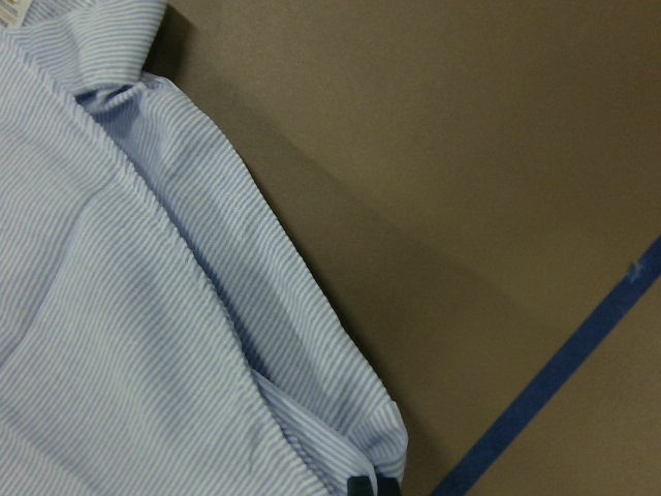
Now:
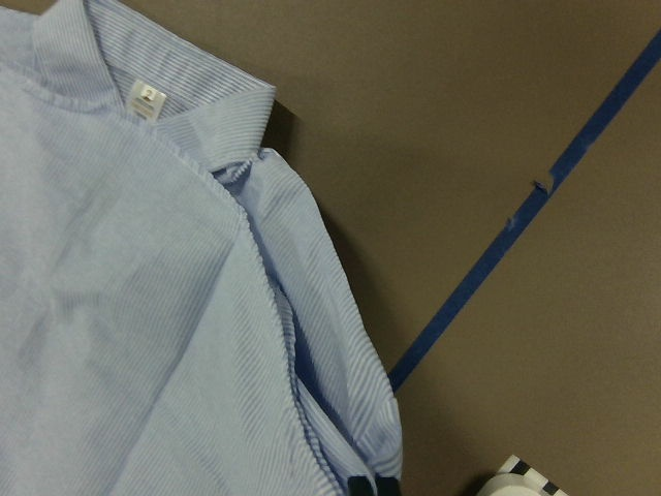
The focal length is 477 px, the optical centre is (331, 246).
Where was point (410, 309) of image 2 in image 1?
[475, 387]
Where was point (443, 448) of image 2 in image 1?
out of view
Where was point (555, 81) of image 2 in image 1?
out of view
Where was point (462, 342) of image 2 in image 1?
[551, 441]
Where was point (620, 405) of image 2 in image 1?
out of view
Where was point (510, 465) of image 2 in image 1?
out of view
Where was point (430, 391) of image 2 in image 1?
out of view
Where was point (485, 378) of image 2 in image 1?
out of view
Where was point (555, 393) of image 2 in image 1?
out of view
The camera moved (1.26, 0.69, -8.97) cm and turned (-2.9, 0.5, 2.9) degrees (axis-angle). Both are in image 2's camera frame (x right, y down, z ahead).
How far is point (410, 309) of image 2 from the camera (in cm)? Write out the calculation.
Same point in image 1: (475, 387)
Lens distortion: small
With the camera's turn undone = (475, 387) rotated by (2.9, -0.5, -2.9) degrees = (475, 354)
Parallax in x = 475 − 410 = 65 px
Pixels from centre = 475 − 331 = 144 px
Depth = (focal length × move right − pixels from centre × move ahead) ÷ parallax = (477 × 1.26 − 144 × (-8.97)) ÷ 65 = (601.02 − (-1291.68)) ÷ 65 = 1892.7 ÷ 65 = 29.1 cm
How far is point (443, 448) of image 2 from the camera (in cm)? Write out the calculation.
Same point in image 1: out of view, so can't triangulate
Depth by eye ≈ 29.1 cm
